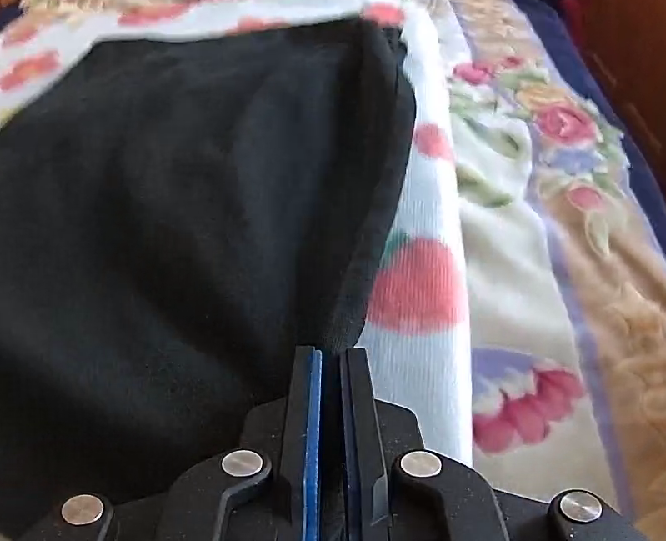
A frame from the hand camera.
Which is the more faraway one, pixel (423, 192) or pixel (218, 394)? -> Pixel (423, 192)
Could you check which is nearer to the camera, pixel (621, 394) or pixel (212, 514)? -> Pixel (212, 514)
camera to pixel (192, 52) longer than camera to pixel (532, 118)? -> No
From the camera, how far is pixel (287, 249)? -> 0.161 m
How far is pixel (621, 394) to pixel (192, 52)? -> 0.456 m
